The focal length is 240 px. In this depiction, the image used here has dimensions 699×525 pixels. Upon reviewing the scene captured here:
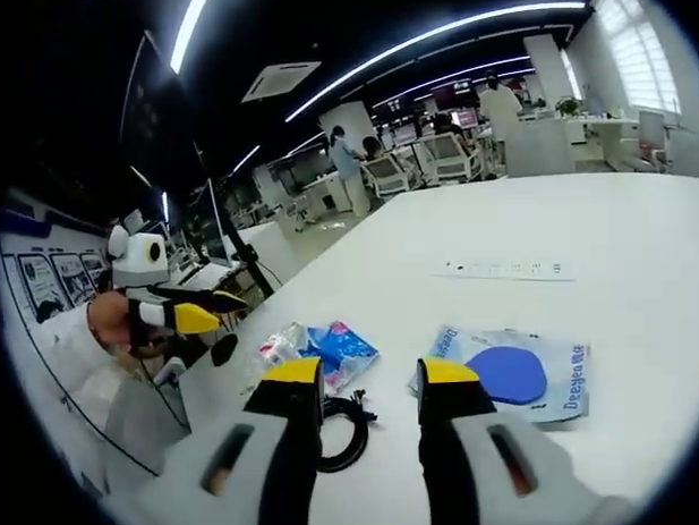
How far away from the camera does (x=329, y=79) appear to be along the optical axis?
3.48 metres

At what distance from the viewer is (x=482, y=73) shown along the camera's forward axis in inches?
132.30

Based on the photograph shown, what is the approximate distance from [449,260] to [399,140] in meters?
3.31

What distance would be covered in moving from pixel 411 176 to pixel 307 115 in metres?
3.77

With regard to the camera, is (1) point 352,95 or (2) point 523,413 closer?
(2) point 523,413

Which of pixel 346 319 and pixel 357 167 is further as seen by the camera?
pixel 357 167

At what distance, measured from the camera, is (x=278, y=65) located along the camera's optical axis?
200.4 cm

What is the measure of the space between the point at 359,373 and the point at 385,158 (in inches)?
109.30

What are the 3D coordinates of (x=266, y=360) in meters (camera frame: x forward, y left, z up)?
(0.372, 0.145, -0.169)

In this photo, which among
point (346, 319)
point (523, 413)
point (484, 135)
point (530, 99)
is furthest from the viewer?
point (530, 99)

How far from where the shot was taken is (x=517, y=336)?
0.24 m

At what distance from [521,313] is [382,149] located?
9.383 ft

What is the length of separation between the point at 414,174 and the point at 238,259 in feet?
9.18

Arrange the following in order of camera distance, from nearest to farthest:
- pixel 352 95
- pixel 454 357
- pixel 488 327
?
pixel 454 357 < pixel 488 327 < pixel 352 95

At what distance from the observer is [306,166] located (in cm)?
529.4

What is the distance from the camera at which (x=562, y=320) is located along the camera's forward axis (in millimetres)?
224

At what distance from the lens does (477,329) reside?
0.30m

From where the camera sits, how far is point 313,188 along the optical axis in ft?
16.67

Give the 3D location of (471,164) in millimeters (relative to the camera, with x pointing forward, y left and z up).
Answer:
(2148, -1295, 1036)

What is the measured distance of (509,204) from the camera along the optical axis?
0.57 m

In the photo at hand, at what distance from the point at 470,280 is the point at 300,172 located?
556.5cm

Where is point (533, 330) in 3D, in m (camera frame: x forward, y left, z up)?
(0.244, -0.247, -0.097)

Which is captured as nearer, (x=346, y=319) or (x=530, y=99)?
(x=346, y=319)
